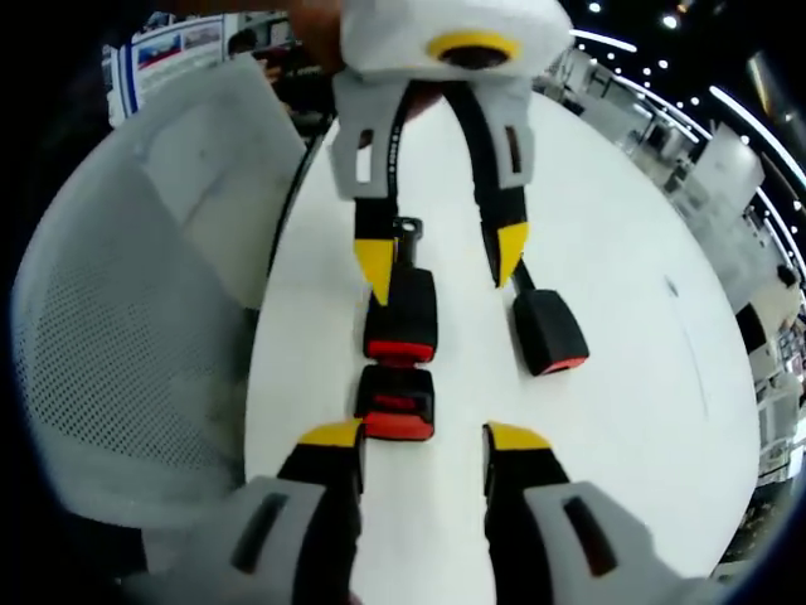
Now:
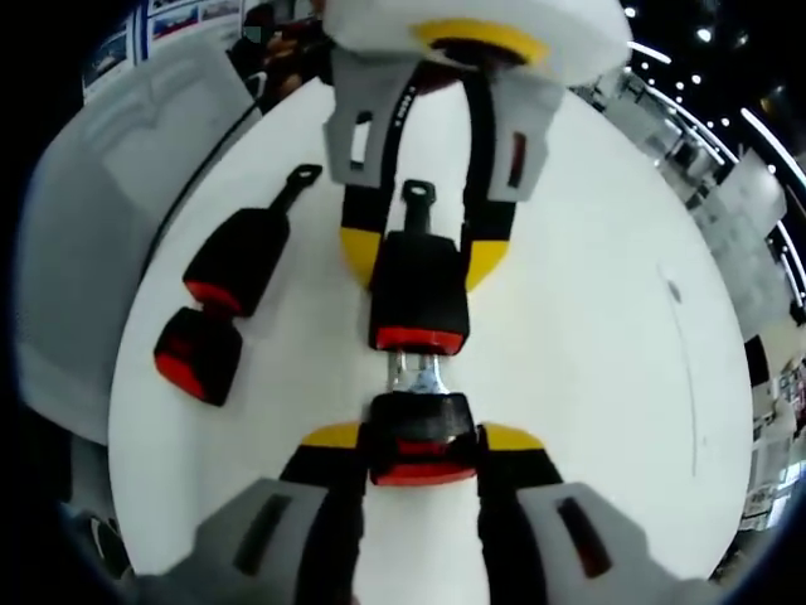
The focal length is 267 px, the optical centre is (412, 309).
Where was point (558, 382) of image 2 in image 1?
[617, 369]
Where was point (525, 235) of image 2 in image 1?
[577, 269]
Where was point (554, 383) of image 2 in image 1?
[615, 370]
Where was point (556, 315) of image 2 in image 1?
[607, 325]
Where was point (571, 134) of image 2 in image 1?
[572, 157]
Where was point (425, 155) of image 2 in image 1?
hidden
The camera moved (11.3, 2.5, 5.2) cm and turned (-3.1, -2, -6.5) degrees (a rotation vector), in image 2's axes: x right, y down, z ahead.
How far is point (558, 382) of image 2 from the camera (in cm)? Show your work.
Match in image 1: (617, 369)
Lens distortion: too large to triangulate
Depth ≈ 15.6 cm
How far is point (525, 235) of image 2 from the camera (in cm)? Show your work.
Match in image 1: (577, 269)
Lens distortion: too large to triangulate
Depth ≈ 21.3 cm
